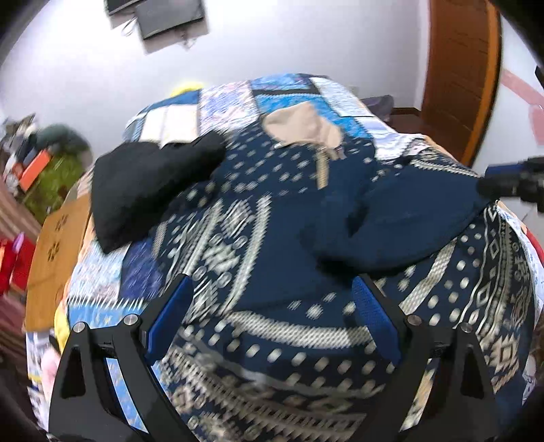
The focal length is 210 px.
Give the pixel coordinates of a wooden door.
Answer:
[459,68]

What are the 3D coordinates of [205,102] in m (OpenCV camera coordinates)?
(-0.213, -0.372, 0.567)

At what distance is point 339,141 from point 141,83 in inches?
53.02

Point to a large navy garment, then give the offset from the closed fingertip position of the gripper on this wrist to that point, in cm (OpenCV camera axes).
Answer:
(279, 238), offset (0.8, -1.3, 10.3)

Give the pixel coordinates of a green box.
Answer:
[54,177]

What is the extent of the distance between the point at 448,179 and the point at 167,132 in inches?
23.85

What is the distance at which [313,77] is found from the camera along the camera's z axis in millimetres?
637

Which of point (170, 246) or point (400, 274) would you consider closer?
point (400, 274)

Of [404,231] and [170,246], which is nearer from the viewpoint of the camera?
[404,231]

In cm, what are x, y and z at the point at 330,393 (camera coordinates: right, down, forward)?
(4.3, 12.8, 10.8)

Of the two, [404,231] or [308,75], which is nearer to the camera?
[404,231]

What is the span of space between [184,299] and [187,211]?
0.210 m

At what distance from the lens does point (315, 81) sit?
2.047 feet

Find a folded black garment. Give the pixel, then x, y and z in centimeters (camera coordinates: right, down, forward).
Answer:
(146, 180), at (-17.3, -5.3, 24.7)

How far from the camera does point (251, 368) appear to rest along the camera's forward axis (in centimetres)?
14.0

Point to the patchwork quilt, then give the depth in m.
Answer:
(231,102), 0.542 m

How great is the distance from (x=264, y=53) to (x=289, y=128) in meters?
1.184

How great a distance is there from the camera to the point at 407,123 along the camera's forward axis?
4.936ft

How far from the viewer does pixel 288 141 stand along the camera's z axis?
307 millimetres

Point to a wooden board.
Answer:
(54, 245)

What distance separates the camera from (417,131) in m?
1.425

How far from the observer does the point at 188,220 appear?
0.270 metres

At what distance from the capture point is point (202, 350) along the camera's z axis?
16.5 cm
